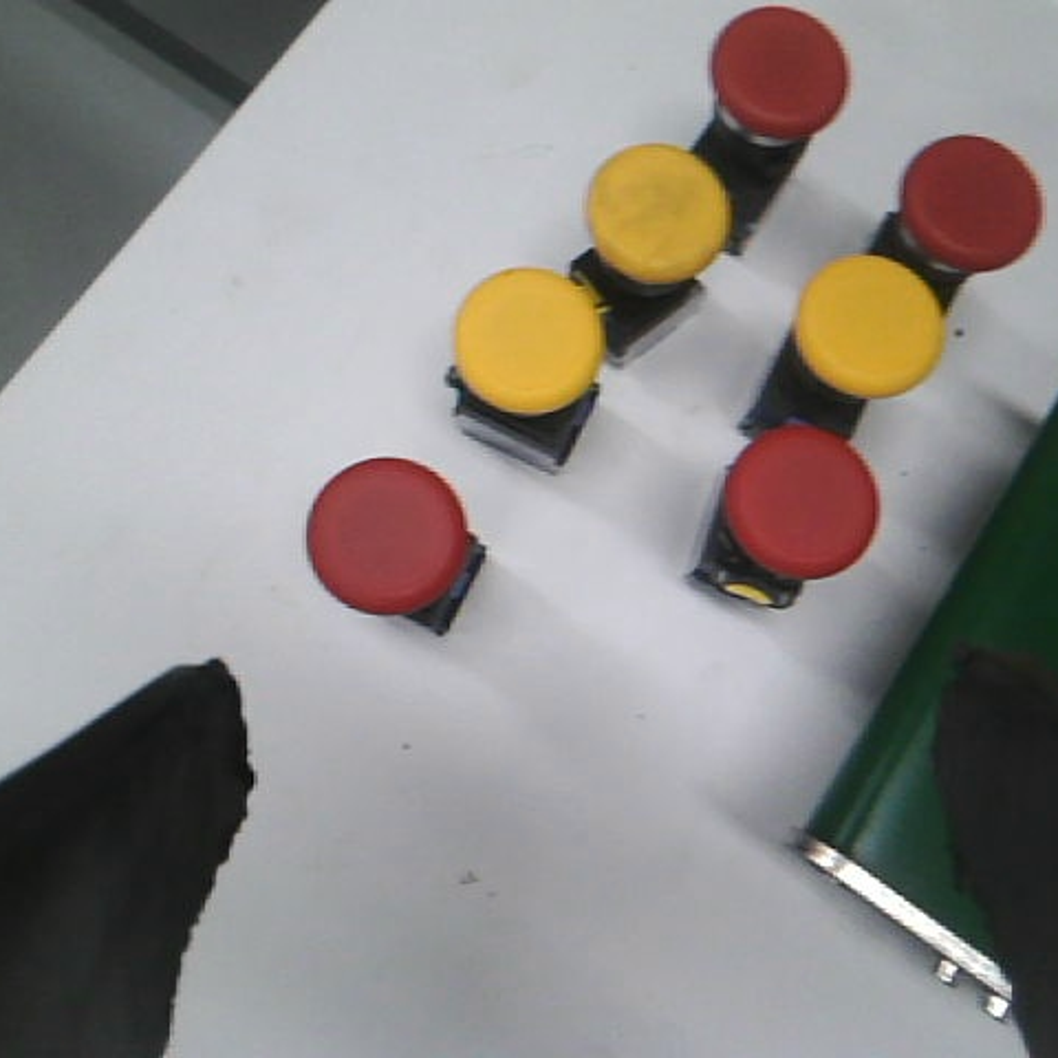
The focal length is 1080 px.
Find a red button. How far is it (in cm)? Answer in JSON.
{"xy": [801, 494], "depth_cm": 26.3}
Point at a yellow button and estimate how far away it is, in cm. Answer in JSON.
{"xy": [660, 208], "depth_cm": 27.8}
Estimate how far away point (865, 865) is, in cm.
24.9
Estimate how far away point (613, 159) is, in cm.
28.2
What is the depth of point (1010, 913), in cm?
9.9
